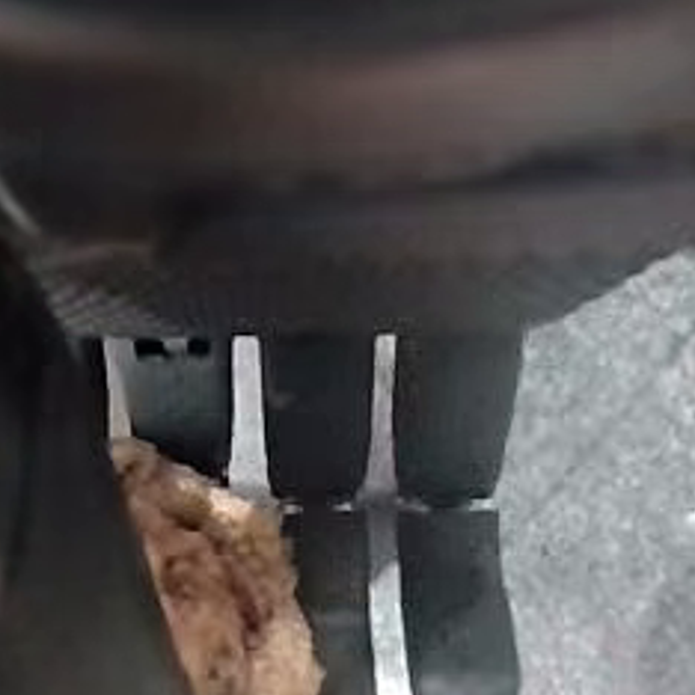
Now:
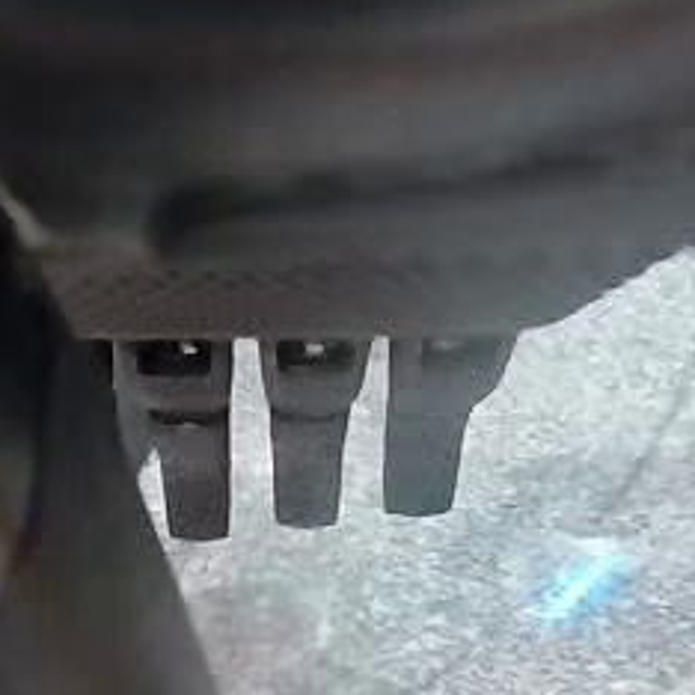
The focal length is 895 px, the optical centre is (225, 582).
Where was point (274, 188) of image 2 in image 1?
on the gripper
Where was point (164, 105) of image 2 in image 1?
on the gripper
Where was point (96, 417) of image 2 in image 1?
on the gripper
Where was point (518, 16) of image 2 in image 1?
on the gripper
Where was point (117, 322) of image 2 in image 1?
on the gripper
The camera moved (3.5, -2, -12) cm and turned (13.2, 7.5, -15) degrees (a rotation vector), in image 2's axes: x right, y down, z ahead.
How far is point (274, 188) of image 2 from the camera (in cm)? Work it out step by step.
Match in image 1: it moves with the camera, so can't triangulate
Estimated depth ≈ 5.5 cm
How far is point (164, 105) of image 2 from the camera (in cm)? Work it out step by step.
Match in image 1: it moves with the camera, so can't triangulate
Estimated depth ≈ 5.1 cm
